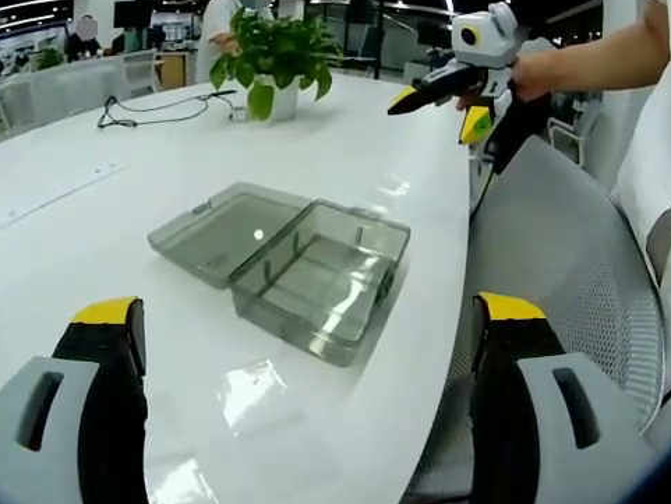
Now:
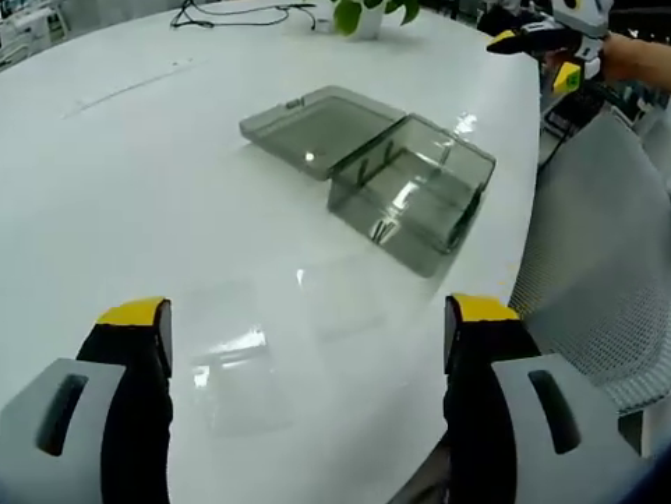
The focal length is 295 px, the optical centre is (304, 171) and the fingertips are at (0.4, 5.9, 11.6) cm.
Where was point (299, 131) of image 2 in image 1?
[205, 238]
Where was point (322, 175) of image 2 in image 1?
[224, 283]
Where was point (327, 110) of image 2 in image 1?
[235, 210]
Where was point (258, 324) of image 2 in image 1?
[186, 446]
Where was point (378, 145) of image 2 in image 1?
[283, 241]
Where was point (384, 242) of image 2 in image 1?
[298, 338]
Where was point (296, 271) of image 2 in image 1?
[214, 383]
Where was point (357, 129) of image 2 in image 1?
[265, 224]
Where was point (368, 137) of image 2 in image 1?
[271, 235]
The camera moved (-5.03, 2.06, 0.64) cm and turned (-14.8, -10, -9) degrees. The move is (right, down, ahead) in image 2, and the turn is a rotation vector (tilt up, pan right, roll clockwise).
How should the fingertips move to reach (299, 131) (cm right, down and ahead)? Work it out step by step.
Same point in image 1: (205, 238)
Lens distortion: too large to triangulate
Estimated depth ≈ 30.4 cm
Right of the camera = (x − centre x) × depth / focal length = (299 − 304) × 30.4 / 295 = -0.5 cm
Down from the camera = (y − centre y) × depth / focal length = (131 − 171) × 30.4 / 295 = -4.1 cm
Offset = (right, down, depth) − fingertips = (-0.5, -4.1, 30.4) − (0.4, 5.9, 11.6) = (-0.9, -10.0, 18.8) cm
Between the fingers? no
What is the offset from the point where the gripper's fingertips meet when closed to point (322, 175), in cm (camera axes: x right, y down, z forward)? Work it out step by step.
Same point in image 1: (224, 283)
Lens distortion: too large to triangulate
Estimated depth ≈ 24.3 cm
Right of the camera = (x − centre x) × depth / focal length = (322 − 304) × 24.3 / 295 = 1.5 cm
Down from the camera = (y − centre y) × depth / focal length = (175 − 171) × 24.3 / 295 = 0.3 cm
Offset = (right, down, depth) − fingertips = (1.5, 0.3, 24.3) − (0.4, 5.9, 11.6) = (1.1, -5.6, 12.7) cm
Between the fingers? no
